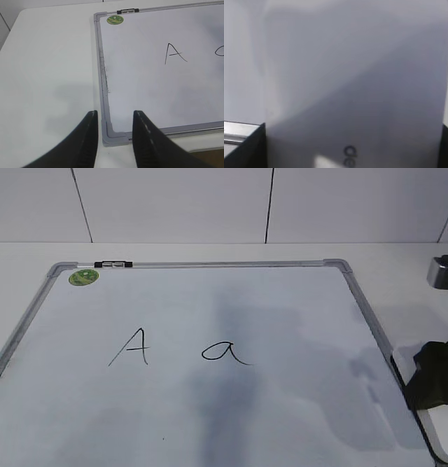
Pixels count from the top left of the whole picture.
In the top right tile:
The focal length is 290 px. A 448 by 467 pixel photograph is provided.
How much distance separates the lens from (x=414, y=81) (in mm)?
93

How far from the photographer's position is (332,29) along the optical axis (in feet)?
0.299

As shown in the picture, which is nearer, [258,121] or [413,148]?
[413,148]

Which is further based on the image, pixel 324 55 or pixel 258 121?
pixel 258 121

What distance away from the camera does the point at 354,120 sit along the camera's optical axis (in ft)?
0.319

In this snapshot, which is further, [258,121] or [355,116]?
[258,121]

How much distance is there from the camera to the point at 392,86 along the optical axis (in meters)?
0.094

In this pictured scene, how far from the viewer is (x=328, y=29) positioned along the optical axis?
0.091m

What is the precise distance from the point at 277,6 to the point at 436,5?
0.049 metres

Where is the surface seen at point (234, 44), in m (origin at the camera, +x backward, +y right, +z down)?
(-0.241, -0.082, -0.032)

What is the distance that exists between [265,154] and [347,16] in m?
0.055

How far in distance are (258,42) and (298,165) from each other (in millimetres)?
157

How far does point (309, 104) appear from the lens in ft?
0.319

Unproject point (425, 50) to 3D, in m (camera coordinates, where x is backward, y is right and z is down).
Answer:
(-0.091, 0.029, -0.011)

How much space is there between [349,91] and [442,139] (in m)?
0.036

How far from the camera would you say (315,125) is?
0.324ft

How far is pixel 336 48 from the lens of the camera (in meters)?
0.092
